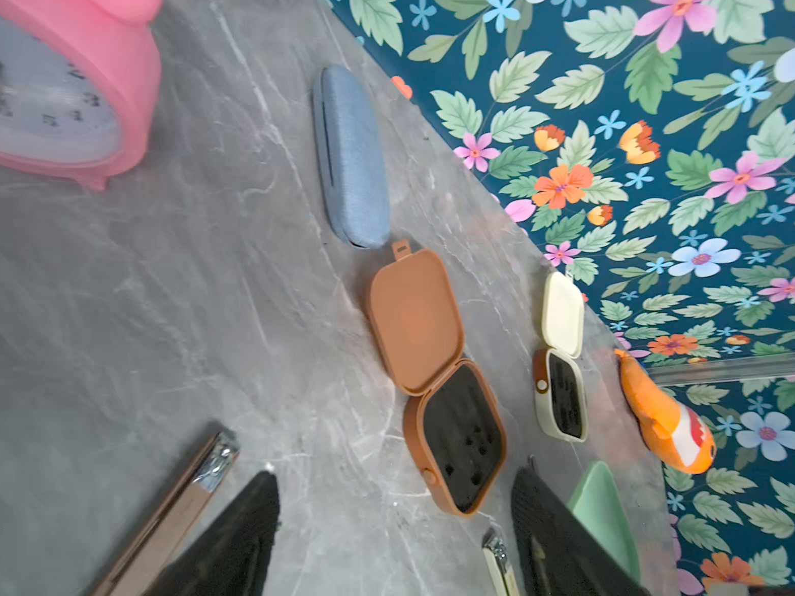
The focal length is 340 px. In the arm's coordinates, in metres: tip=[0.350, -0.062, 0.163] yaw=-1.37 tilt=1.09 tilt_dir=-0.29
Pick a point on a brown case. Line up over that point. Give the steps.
Brown case: at (413, 309)
Going straight down, the gripper lands at: (231, 473)
Error right in the picture ≈ 0.119 m
Error up in the picture ≈ 0.118 m
Picture right, in the arm's axes = (cos(yaw), sin(yaw)) = (cos(-1.37), sin(-1.37)) = (0.199, -0.980)
Picture up, in the arm's axes = (-sin(yaw), cos(yaw)) = (0.980, 0.199)
Move = error right * picture right + error up * picture up = 0.119 * (0.199, -0.980) + 0.118 * (0.980, 0.199) = (0.139, -0.093) m
Target = tip + move = (0.350, -0.062) + (0.139, -0.093) = (0.489, -0.155) m
Distance to move = sqrt(0.139^2 + (-0.093)^2) = 0.167 m
Lined up to begin with (within 0.02 m)? 0.167 >= 0.02, so no
